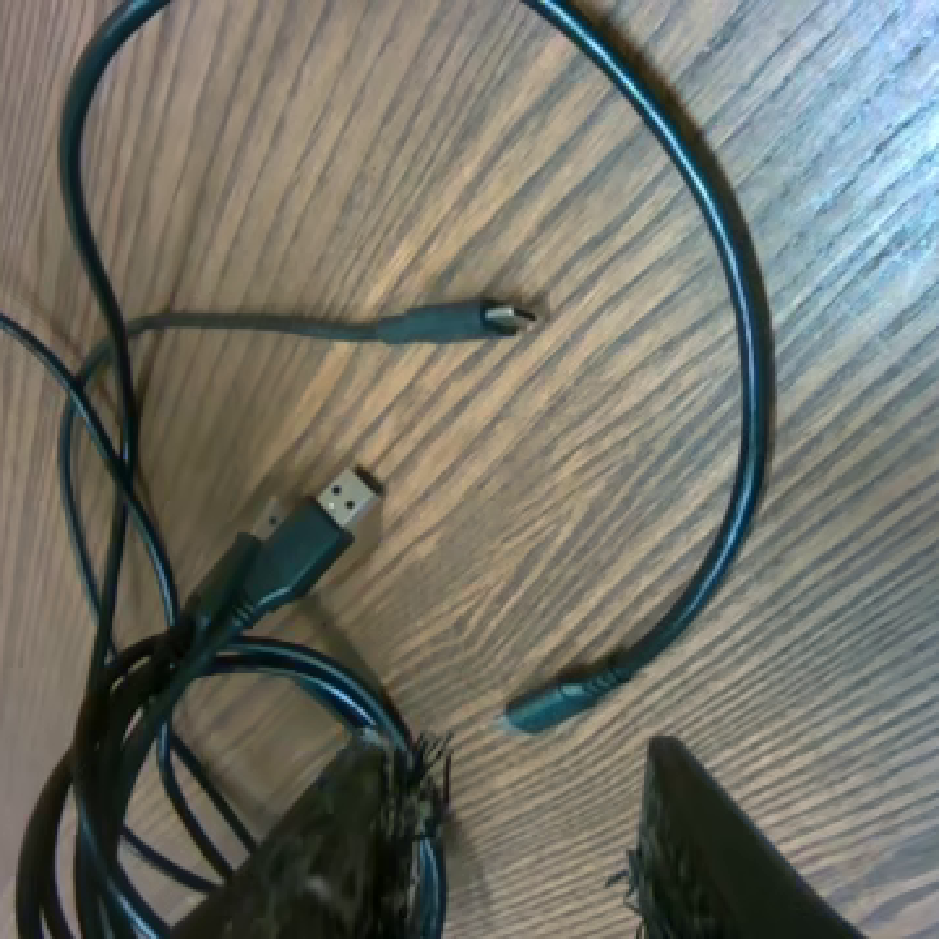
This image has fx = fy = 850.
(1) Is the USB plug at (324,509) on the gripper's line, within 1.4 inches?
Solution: No
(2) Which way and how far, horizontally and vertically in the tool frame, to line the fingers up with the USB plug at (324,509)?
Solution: Left 2.2 inches, then down 1.2 inches
